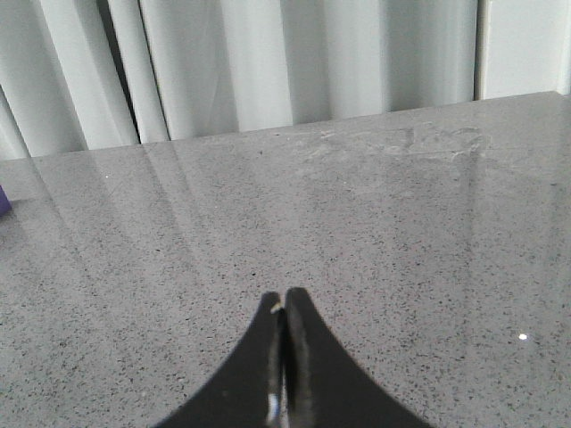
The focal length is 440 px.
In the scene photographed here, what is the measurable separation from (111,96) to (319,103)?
356mm

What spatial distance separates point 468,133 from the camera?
616 millimetres

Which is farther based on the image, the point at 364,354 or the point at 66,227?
the point at 66,227

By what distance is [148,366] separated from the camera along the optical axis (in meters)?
0.332

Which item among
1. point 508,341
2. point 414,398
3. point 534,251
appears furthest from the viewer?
point 534,251

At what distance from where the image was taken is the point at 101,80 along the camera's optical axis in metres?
0.736

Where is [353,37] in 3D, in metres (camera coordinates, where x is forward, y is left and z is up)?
(0.696, -0.112, 0.261)

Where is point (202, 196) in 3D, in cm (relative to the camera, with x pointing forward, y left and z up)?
(57.3, 10.5, 0.9)

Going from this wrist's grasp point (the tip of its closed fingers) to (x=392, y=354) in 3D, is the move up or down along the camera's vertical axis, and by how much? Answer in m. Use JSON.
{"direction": "down", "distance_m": 0.073}

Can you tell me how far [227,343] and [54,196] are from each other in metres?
0.436

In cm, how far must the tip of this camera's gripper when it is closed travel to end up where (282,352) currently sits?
2.8

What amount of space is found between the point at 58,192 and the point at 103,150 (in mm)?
162

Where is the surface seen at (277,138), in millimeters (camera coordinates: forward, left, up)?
(717, 9, 106)

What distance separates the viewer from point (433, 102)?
740mm

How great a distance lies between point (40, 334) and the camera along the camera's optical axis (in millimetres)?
384

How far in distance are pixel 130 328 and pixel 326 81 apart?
0.519m

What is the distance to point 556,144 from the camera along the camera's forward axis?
1.798 ft

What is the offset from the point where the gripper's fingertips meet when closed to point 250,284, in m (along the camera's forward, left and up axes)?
(0.282, 0.032, -0.042)

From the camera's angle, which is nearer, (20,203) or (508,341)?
(508,341)

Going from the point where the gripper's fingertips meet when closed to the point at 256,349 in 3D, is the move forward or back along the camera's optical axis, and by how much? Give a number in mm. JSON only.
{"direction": "back", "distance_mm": 33}

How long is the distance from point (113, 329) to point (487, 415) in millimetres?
288

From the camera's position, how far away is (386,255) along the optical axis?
40.5cm

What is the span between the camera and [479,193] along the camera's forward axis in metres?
0.474

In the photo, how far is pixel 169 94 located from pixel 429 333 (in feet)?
1.954

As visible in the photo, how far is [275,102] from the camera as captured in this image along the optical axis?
758mm

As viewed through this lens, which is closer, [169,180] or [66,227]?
[66,227]

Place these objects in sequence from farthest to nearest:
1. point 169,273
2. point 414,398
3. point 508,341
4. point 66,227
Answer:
point 66,227
point 169,273
point 508,341
point 414,398
